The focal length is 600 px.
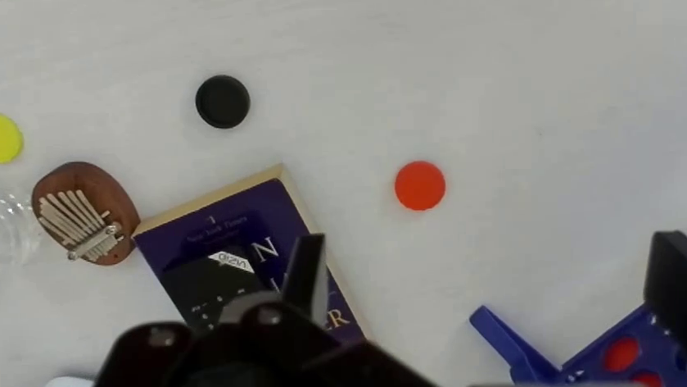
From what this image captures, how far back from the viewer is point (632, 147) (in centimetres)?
36.0

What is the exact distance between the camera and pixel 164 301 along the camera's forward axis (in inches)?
16.72

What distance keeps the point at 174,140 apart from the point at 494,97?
20.0 centimetres

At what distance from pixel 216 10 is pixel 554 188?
9.16 inches

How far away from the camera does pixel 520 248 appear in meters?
0.392

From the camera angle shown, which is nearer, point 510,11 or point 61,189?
point 510,11

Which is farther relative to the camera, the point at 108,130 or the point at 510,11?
the point at 108,130

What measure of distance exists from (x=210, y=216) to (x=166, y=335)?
265 millimetres

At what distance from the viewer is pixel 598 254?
38.8 centimetres

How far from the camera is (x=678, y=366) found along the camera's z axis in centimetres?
29.9

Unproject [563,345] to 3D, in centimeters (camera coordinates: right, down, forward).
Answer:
(15.4, 10.6, 41.5)

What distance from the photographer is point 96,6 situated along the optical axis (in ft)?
1.162

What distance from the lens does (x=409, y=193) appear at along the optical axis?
382 millimetres

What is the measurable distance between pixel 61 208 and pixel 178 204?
68 millimetres

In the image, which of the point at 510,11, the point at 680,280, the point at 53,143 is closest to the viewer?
the point at 680,280

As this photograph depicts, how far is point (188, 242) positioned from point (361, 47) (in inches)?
6.21

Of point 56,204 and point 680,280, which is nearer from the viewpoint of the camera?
point 680,280

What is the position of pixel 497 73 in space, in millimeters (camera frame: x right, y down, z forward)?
(92, -71, 350)

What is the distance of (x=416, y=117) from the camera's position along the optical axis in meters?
0.365

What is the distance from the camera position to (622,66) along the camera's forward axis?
343mm

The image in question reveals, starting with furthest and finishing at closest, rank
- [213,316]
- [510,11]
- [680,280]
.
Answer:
[213,316] → [510,11] → [680,280]

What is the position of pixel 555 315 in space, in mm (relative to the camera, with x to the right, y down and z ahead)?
(146, 84, 407)

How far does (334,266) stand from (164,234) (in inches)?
4.28
